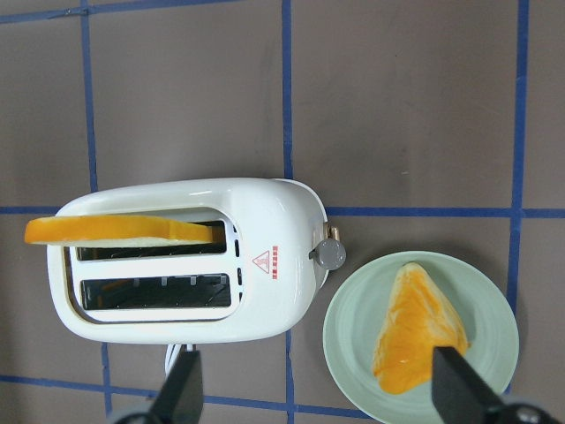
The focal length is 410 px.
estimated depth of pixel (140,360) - 528 mm
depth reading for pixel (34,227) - 261 mm
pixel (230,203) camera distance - 309 mm
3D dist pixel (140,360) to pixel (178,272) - 269 mm
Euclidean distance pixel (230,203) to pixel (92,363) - 379 mm
